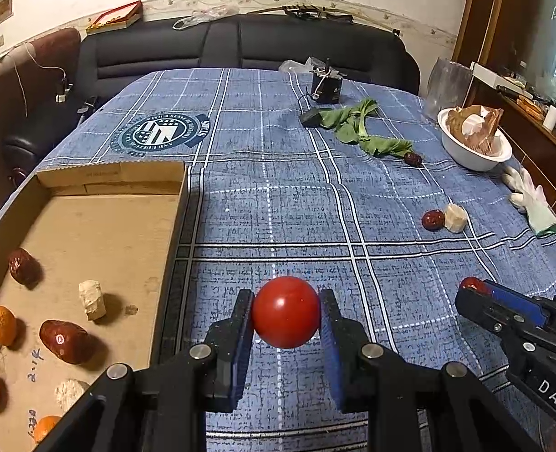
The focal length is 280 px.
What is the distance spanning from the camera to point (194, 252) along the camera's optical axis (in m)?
0.231

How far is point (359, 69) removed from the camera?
45.28 inches

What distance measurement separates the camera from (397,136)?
0.426 m

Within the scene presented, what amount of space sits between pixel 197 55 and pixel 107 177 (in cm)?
115.3

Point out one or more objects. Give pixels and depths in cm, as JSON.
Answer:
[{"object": "cardboard box", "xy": [179, 209], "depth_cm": 22.2}, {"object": "tomato", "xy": [286, 317], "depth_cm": 10.2}]

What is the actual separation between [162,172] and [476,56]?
4.730ft

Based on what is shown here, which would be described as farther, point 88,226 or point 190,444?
point 88,226

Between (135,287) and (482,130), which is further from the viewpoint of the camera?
(482,130)

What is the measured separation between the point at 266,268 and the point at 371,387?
0.540ft

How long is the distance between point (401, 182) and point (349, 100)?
0.274 metres

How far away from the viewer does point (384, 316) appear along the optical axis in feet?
0.663

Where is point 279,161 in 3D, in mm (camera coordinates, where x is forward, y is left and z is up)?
(336, -1, 79)

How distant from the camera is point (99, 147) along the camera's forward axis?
337 millimetres

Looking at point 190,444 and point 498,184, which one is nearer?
point 190,444

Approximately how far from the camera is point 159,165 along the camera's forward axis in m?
0.252

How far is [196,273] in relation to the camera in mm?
218

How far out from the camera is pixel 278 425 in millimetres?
142

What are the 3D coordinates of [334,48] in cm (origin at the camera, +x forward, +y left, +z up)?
(109.7, -25.5, 82.6)
